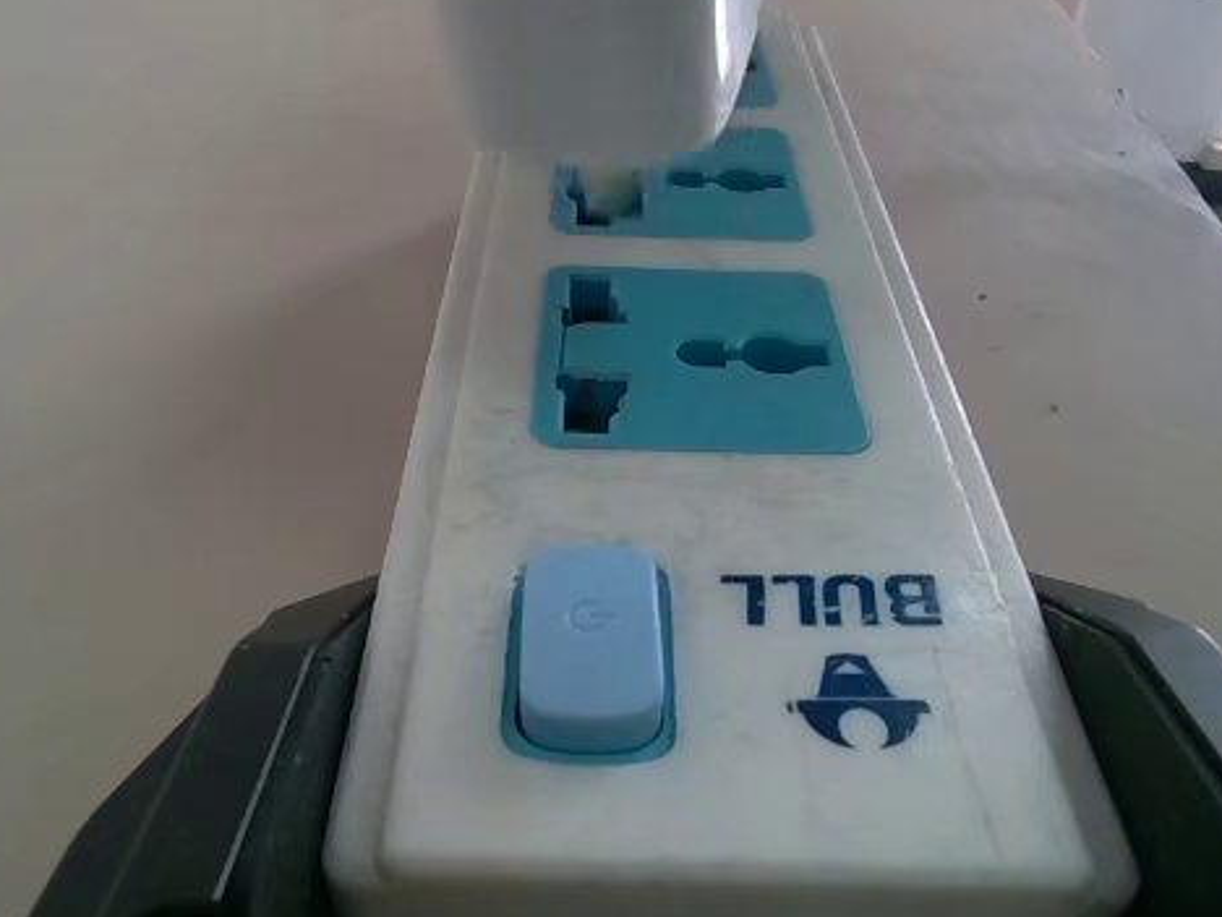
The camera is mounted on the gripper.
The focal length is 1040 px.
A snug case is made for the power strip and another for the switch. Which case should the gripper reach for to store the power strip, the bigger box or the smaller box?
the bigger box
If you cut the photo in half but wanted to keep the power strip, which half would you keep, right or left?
right
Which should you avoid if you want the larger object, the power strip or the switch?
the switch
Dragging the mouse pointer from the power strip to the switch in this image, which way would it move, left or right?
left
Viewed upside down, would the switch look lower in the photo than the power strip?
yes
